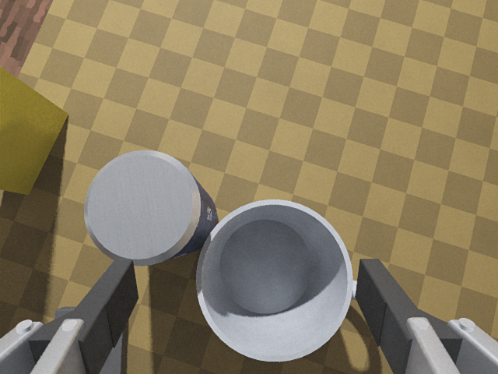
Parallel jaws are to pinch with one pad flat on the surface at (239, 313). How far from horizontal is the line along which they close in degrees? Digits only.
6
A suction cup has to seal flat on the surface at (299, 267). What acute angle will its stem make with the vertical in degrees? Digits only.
0
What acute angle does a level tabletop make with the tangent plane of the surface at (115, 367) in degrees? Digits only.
0
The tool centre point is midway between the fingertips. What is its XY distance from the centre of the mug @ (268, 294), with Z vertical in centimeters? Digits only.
2
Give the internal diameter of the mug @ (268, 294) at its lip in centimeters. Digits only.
9
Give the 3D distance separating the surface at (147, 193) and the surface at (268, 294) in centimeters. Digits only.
16
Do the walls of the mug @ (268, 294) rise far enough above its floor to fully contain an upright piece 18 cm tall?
no
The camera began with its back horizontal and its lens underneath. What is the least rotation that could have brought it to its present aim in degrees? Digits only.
9
